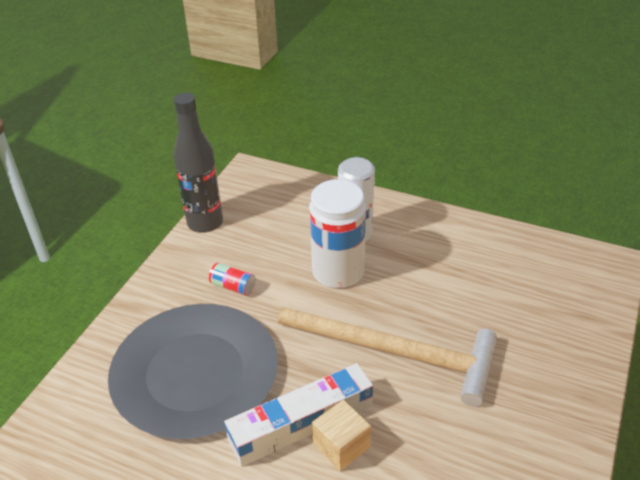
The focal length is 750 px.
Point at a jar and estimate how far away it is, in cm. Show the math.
Location: (338, 233)
Edges: (338, 180), (338, 287)
Span in the image = 287 - 180 = 107 px
Real span: about 15.8 cm
Distance from the camera = focal length * real span / span in the image = 750 * 15.8 / 107 = 110.7 cm
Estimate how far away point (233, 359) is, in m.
1.00
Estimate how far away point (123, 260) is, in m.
2.13
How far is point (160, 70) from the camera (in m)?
2.93
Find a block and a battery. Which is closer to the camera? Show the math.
Block: pixel (341, 435), depth: about 86.0 cm
Battery: pixel (231, 279), depth: about 107.9 cm
Comparison: 86.0 < 107.9
Closer: block
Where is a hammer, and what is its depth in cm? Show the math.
Location: (407, 348)
Edges: (278, 317), (489, 370)
Span in the image = sqrt((489 - 278)^2 + (370 - 317)^2) = 218 px
Real span: about 29.1 cm
Distance from the camera = focal length * real span / span in the image = 750 * 29.1 / 218 = 100.1 cm
